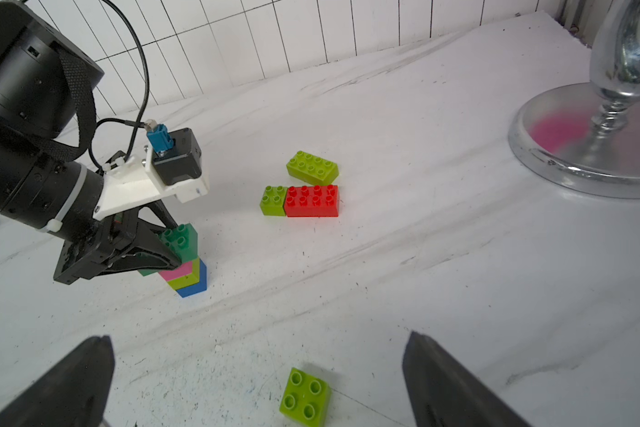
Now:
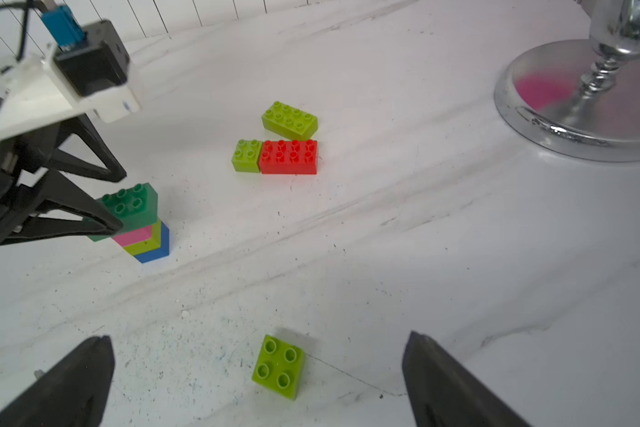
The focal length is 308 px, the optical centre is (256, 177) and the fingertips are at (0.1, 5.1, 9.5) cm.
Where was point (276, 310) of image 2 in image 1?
[302, 345]
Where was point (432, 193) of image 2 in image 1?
[450, 233]
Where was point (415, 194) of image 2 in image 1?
[434, 234]
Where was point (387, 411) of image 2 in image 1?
out of view
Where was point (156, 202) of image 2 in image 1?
[196, 240]
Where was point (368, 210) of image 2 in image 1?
[388, 250]
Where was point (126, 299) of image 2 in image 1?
[165, 334]
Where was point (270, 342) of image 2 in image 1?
[295, 374]
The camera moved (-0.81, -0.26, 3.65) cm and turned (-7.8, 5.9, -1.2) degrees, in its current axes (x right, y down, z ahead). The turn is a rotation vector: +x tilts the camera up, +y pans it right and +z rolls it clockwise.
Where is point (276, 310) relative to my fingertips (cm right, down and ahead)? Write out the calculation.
In image 1: (302, 345)
Lens distortion: small, but non-square pixels can throw off triangulation
Depth ≈ 27.2 cm
Right of the camera ≈ 1.7 cm
Down from the camera ≈ 11.0 cm
Offset = (right, down, depth) − fingertips = (1.7, 11.0, 27.2) − (0.1, 5.1, 9.5) = (1.6, 5.9, 17.7) cm
Is that point where the fingertips would close? no
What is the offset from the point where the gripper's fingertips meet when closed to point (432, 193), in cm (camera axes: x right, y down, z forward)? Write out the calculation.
In image 1: (450, 233)
Lens distortion: small
With the camera's turn undone = (450, 233) rotated by (7.8, -5.9, 1.2) degrees = (405, 192)
Parallax in x = 405 − 432 = -27 px
Pixels from centre = 405 − 256 = 149 px
Depth = (focal length × move right − pixels from centre × move ahead) ÷ parallax = (308 × (-0.81) − 149 × 3.65) ÷ (-27) = (-249.48 − 543.85) ÷ (-27) = -793.33 ÷ (-27) = 29.4 cm
Right of the camera = (x − centre x) × depth ÷ focal length = (432 − 256) × 29.4 ÷ 308 = 16.8 cm
Down from the camera = (y − centre y) × depth ÷ focal length = (193 − 177) × 29.4 ÷ 308 = 1.5 cm
Offset = (right, down, depth) − fingertips = (16.8, 1.5, 29.4) − (0.1, 5.1, 9.5) = (16.7, -3.6, 19.9) cm
Is that point where the fingertips would close? no
